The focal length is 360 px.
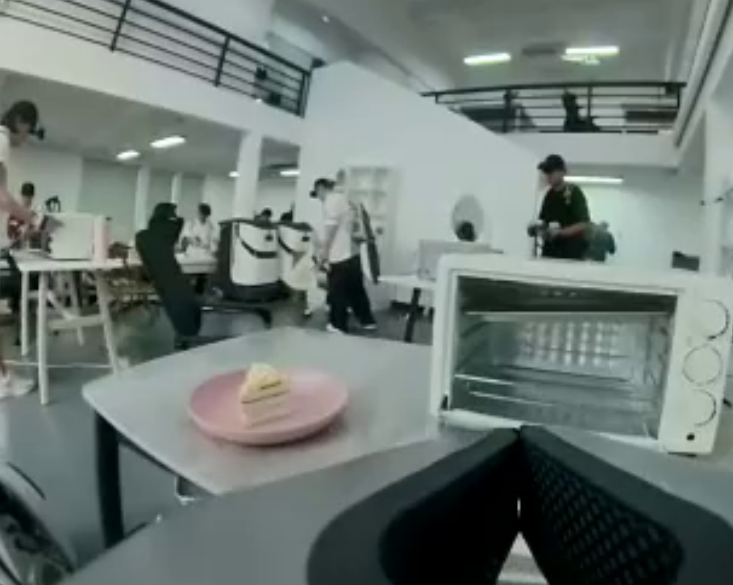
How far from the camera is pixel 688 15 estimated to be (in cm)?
287.6

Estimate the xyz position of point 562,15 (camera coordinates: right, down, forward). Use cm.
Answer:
(293.4, -477.5, 449.8)

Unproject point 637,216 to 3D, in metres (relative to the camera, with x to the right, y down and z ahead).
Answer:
(3.865, -1.077, 4.212)

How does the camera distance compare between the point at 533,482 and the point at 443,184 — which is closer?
the point at 533,482

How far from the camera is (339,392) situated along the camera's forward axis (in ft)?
2.057

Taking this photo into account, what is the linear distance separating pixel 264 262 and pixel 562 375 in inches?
184.95

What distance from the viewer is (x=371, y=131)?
4.742 meters

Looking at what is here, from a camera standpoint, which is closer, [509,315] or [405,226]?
[509,315]

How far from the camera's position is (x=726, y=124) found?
1.631 m

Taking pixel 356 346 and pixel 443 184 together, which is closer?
pixel 356 346

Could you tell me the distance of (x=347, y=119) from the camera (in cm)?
497.9

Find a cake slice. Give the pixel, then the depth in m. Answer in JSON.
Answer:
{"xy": [269, 402], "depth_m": 0.577}

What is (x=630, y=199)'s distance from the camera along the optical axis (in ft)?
13.927

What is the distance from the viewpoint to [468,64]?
6.217 metres

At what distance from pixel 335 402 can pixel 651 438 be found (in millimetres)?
477

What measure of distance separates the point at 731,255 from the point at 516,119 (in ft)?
13.388

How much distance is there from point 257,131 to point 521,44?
15.569 ft

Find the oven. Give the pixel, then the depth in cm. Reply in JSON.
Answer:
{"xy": [584, 354], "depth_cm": 62.6}

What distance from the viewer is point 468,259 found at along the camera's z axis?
0.502 metres
